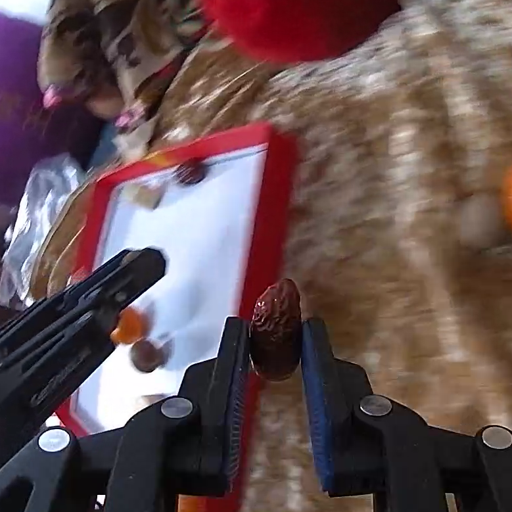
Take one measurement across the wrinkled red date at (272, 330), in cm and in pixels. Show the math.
Actual size ≈ 1.5 cm
Endpoints: (249, 330), (302, 330)
Size in the image = 302 - 249 = 53 px
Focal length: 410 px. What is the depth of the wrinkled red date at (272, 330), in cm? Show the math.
Depth = focal length * actual size / size in the image = 410 * 1.5 / 53 = 11.6 cm
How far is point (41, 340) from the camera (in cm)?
15.7
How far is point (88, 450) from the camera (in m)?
0.07
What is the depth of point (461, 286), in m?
0.15
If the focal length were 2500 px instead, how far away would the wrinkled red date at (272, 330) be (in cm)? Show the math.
Depth = focal length * actual size / size in the image = 2500 * 1.5 / 53 = 70.8 cm
